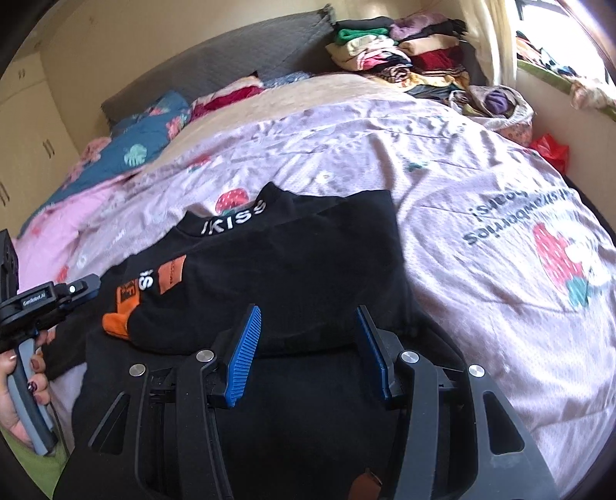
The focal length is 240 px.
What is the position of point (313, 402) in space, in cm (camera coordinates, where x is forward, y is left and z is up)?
(13.6, -0.5, -10.1)

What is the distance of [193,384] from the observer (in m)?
0.061

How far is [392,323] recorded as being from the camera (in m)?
0.156

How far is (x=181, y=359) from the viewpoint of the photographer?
177 millimetres

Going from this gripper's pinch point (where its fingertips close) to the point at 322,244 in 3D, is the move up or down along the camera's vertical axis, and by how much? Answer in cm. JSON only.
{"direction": "up", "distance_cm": 4.4}

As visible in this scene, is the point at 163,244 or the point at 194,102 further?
the point at 194,102

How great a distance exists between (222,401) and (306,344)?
110 millimetres

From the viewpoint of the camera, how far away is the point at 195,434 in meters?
0.042

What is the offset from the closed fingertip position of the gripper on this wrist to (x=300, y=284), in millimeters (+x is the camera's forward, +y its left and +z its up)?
(78, 6, 9)

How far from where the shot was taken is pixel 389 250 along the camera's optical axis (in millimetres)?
194

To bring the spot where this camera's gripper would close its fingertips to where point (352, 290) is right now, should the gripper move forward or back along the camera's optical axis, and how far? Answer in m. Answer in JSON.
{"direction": "forward", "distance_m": 0.057}

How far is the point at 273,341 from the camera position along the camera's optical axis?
17.4 cm

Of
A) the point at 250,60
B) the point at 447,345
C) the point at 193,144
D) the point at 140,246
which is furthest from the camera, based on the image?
the point at 250,60

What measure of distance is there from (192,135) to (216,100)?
61.0 centimetres

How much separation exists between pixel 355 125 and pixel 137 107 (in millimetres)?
2033

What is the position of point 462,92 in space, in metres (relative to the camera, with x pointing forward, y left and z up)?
(0.974, -0.974, 1.001)

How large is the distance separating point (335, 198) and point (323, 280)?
0.115 m

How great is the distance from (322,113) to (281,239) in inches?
16.50

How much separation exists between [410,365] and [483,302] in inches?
5.24

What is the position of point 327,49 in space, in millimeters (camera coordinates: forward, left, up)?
(1307, -160, 1554)

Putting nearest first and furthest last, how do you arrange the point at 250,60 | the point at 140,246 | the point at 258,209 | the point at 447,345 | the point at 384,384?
1. the point at 384,384
2. the point at 447,345
3. the point at 258,209
4. the point at 140,246
5. the point at 250,60

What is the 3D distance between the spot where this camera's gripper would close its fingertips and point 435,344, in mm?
91

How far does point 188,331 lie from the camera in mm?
184

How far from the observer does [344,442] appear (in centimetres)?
11.0

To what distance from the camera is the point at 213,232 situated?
0.929ft

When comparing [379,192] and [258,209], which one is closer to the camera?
[379,192]

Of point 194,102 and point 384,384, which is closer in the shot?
point 384,384
